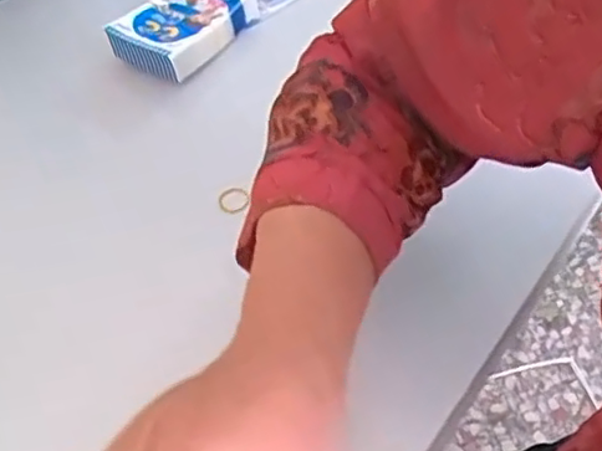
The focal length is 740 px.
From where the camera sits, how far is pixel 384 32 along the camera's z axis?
335 millimetres

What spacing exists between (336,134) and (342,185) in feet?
0.093

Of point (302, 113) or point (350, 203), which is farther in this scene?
point (302, 113)

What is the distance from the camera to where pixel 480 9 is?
0.286m

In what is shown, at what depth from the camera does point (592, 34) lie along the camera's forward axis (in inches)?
9.53

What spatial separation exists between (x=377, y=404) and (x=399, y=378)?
0.018 metres

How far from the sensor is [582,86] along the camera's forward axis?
254mm

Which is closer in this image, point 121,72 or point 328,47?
point 328,47

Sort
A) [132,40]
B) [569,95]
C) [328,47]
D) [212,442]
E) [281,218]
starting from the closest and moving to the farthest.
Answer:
[212,442], [569,95], [281,218], [328,47], [132,40]

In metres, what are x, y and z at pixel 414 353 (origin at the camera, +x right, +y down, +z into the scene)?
(0.058, 0.066, 0.380)

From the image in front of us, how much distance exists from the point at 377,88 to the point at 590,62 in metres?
0.112

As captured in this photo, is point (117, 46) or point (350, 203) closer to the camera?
point (350, 203)

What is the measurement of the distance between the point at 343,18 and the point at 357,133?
0.270ft

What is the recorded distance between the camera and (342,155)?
315 millimetres

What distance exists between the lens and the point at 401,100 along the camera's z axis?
342mm

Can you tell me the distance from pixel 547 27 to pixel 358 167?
0.095 metres

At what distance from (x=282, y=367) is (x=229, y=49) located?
460mm

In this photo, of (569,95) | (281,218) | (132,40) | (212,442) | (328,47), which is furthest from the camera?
(132,40)

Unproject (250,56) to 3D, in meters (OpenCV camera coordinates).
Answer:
(-0.044, -0.147, 0.647)

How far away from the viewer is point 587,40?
0.245m

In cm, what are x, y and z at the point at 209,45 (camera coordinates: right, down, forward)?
(-7.4, -14.6, 60.3)

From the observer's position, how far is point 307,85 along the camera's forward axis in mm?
349

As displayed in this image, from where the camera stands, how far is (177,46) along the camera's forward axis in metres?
0.576
